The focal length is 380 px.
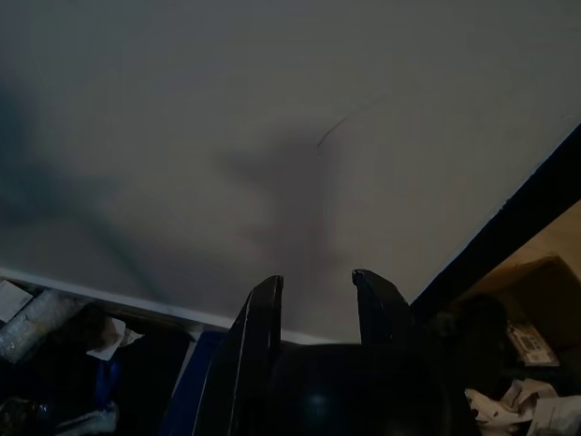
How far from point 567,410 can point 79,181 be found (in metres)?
0.856

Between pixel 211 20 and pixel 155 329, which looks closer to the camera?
pixel 211 20

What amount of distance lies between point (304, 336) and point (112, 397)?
365 millimetres

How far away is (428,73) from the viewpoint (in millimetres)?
233

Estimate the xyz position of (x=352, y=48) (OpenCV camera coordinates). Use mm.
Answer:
(37, -102, 228)

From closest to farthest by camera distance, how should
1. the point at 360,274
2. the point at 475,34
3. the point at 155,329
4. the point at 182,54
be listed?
the point at 360,274 → the point at 475,34 → the point at 182,54 → the point at 155,329

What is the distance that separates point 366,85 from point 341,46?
31mm

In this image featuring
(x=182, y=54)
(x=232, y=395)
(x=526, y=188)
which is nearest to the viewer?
(x=232, y=395)

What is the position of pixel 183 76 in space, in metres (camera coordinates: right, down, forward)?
(-0.076, -0.100, 0.268)

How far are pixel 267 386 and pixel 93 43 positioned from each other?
274mm

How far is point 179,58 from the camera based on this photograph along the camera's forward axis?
25.6 centimetres

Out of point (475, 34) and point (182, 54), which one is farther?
point (182, 54)

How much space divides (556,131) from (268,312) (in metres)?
0.252

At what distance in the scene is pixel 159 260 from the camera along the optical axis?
520mm

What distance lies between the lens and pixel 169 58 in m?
0.257

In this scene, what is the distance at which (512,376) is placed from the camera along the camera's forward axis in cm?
73.8

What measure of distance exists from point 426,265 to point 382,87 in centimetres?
22.7

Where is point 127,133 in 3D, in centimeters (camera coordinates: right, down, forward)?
(-14.1, -7.3, 32.7)

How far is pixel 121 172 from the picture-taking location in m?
0.374

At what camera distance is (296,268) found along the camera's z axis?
46.3cm

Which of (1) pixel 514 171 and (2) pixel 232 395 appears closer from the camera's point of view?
(2) pixel 232 395

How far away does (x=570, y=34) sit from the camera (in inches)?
7.92

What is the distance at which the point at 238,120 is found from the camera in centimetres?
29.1
